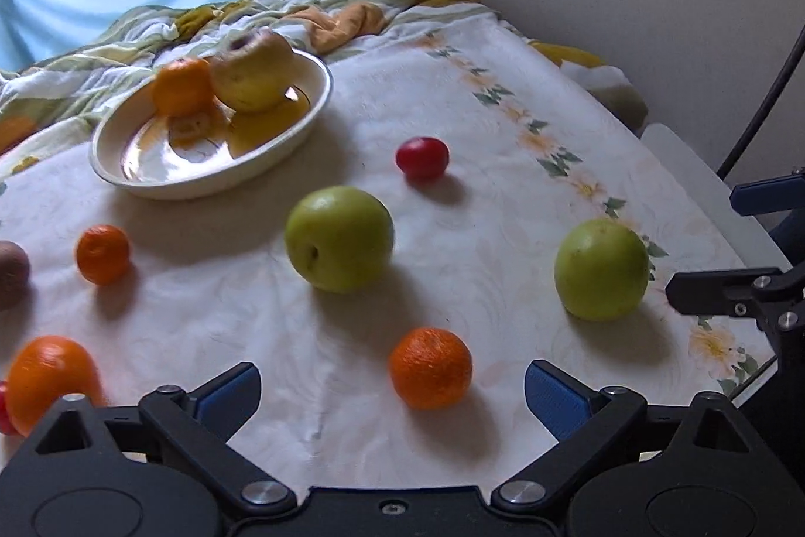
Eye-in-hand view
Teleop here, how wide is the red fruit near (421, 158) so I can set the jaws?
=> roughly 3.4 cm
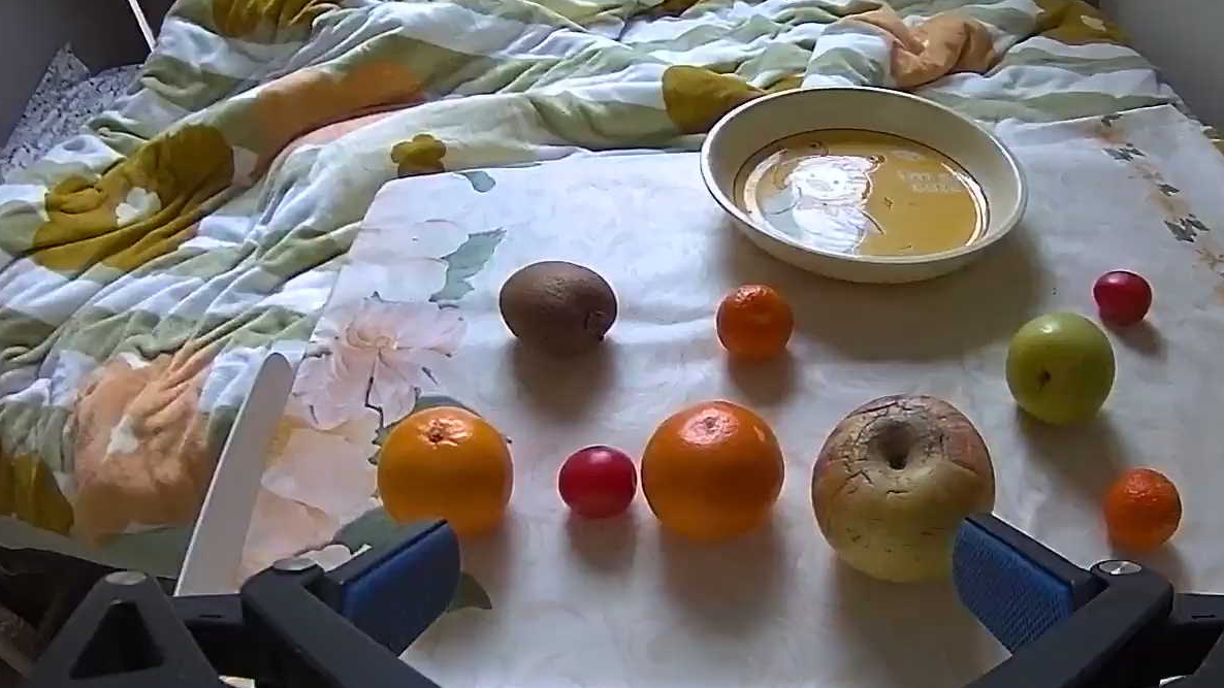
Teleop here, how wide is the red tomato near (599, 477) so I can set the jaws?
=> roughly 3.3 cm
